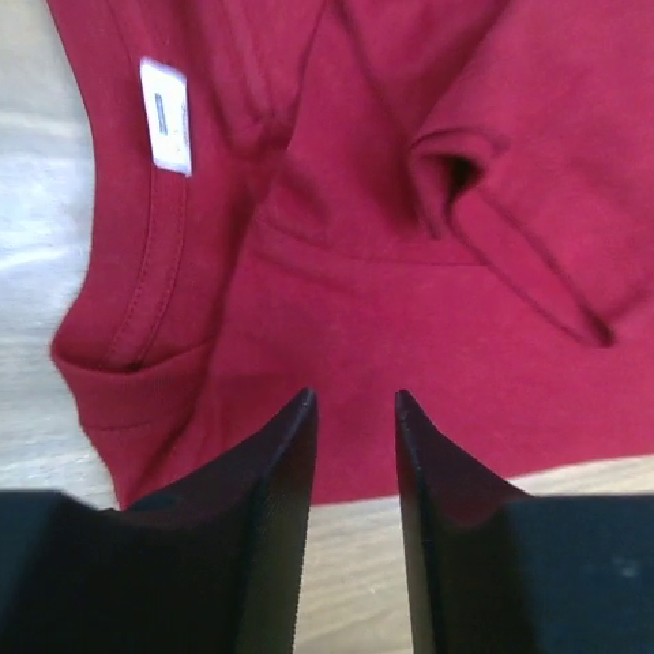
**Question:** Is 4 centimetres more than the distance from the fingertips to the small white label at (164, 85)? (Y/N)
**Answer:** N.

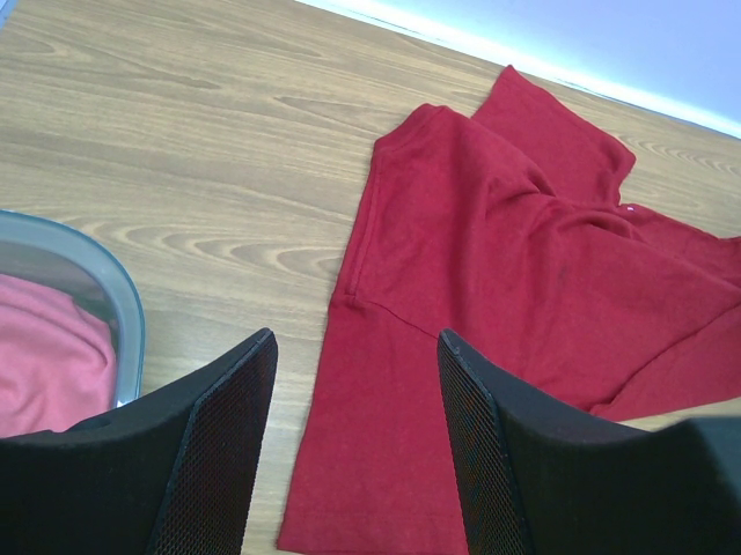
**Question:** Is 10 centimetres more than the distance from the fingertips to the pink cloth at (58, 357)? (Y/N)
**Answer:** N.

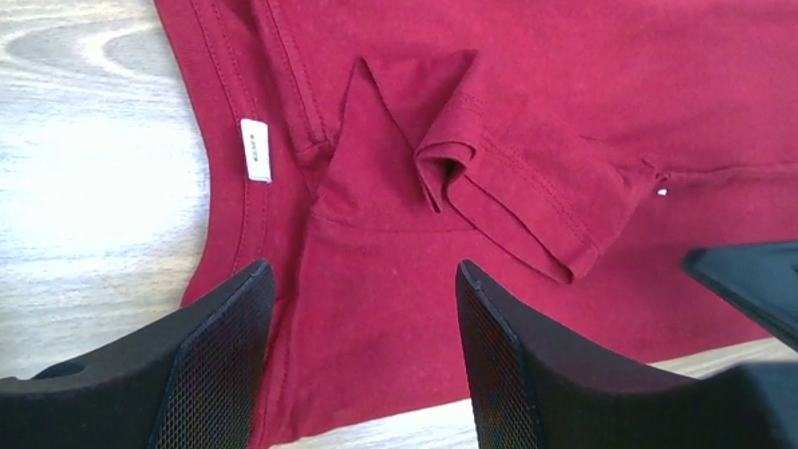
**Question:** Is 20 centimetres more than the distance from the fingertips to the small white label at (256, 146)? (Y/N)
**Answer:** Y.

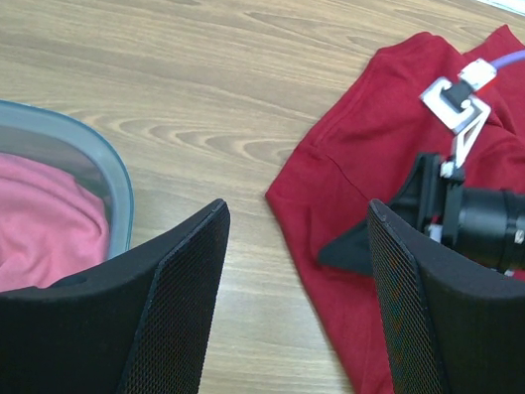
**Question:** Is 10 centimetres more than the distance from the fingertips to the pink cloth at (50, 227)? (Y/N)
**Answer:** N.

